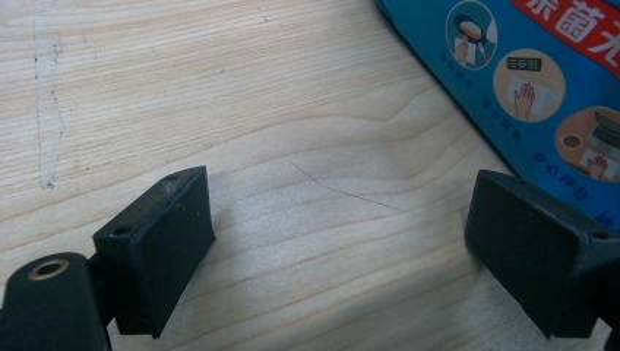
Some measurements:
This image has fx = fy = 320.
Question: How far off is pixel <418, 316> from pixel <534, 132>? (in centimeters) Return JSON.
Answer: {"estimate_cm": 6.3}

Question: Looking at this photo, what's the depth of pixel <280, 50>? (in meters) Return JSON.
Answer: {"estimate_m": 0.136}

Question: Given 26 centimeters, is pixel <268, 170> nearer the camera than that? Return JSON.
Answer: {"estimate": true}

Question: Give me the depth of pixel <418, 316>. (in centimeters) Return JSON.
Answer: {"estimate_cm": 8.9}

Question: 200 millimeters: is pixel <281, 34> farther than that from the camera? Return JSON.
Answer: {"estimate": false}

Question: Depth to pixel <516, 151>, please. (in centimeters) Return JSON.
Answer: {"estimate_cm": 10.0}

